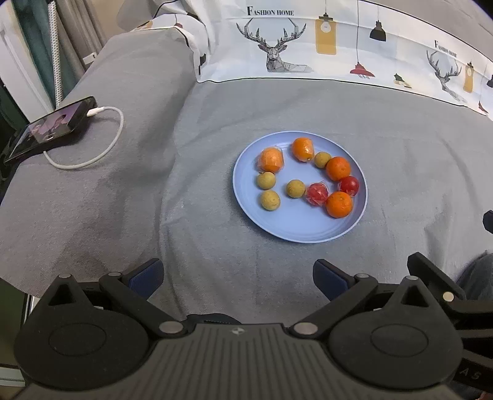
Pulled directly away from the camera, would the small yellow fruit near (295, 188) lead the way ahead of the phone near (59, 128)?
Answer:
Yes
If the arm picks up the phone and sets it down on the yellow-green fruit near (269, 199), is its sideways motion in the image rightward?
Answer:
Yes
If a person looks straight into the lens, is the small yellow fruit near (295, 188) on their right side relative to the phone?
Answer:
No
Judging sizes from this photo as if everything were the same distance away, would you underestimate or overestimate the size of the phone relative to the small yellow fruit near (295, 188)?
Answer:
Overestimate
